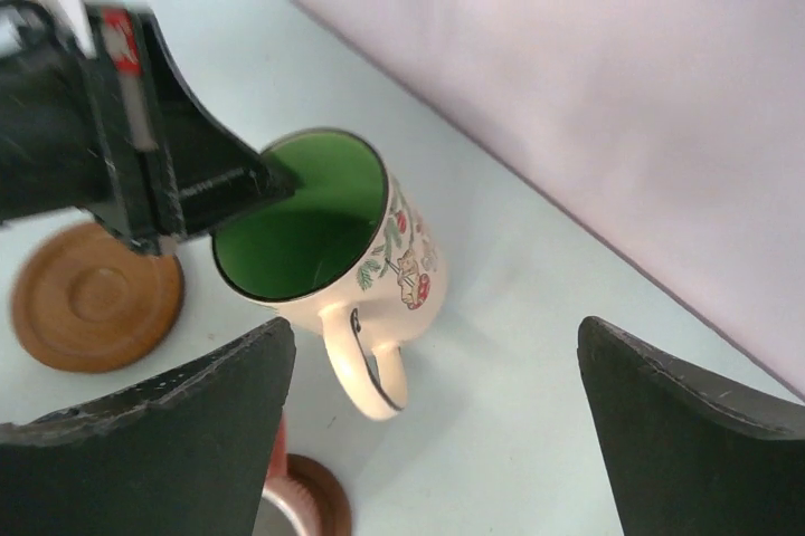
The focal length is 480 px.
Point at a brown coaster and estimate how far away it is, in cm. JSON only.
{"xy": [97, 293], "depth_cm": 33.2}
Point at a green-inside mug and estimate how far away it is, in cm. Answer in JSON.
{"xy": [328, 256], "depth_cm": 31.9}
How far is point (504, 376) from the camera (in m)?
0.348
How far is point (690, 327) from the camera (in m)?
0.368
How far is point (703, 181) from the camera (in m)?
0.274
